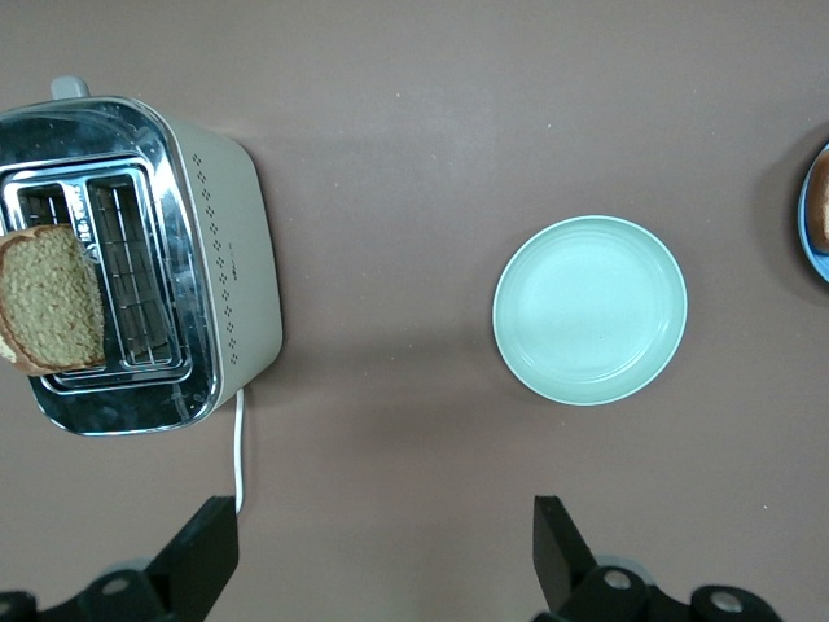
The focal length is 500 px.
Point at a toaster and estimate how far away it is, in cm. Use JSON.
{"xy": [157, 193], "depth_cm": 35.3}
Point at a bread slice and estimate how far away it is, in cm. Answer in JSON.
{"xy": [49, 294], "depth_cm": 35.7}
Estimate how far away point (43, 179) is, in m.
0.35
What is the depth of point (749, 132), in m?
0.50
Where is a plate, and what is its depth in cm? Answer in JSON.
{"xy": [591, 297], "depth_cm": 53.2}
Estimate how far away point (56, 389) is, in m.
0.38
